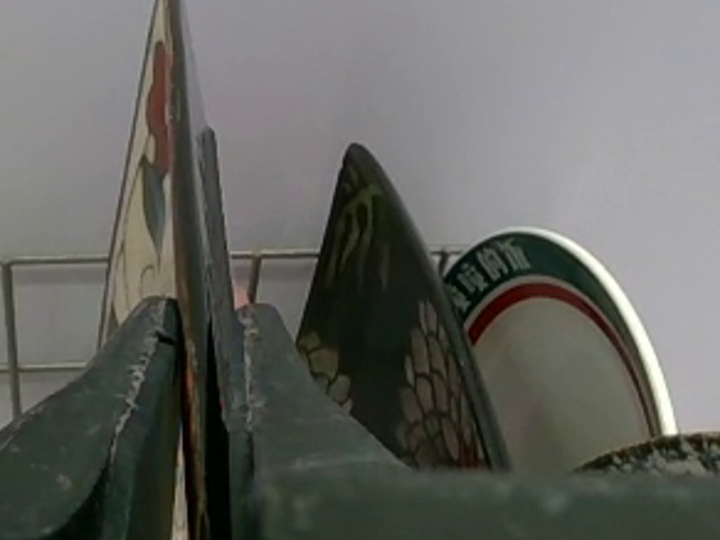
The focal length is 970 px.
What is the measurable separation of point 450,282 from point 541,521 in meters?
0.41

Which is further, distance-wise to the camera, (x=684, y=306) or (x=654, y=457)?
(x=684, y=306)

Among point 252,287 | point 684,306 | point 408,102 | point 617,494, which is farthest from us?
point 684,306

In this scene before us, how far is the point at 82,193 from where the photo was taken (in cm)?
39.0

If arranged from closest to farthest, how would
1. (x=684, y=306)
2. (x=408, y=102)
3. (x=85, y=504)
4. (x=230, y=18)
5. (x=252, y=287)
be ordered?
(x=85, y=504) < (x=230, y=18) < (x=408, y=102) < (x=252, y=287) < (x=684, y=306)

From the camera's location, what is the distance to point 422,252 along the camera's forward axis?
330 millimetres

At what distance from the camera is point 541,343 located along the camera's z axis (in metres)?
0.41

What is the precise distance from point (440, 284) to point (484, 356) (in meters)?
0.13

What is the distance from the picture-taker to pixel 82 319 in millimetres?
435

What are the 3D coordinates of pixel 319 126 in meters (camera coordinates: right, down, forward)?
(-0.017, -0.059, 0.400)

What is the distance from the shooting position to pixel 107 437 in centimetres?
8.9

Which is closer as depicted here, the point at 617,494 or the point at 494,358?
the point at 617,494

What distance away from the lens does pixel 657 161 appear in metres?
0.46

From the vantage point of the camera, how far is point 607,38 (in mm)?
404

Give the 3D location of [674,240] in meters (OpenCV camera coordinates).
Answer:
(0.152, -0.015, 0.492)

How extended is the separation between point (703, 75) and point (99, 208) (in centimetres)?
26.4

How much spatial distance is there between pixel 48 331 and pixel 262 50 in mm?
169

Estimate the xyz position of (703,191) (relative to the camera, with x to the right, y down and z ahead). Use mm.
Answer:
(160, -38, 475)

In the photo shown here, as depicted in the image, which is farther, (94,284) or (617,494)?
(94,284)

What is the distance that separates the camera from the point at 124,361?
0.11 meters

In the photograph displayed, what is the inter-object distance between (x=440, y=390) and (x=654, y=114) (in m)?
0.17

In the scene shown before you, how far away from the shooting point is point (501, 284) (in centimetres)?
42.0

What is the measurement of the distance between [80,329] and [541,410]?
0.21 meters
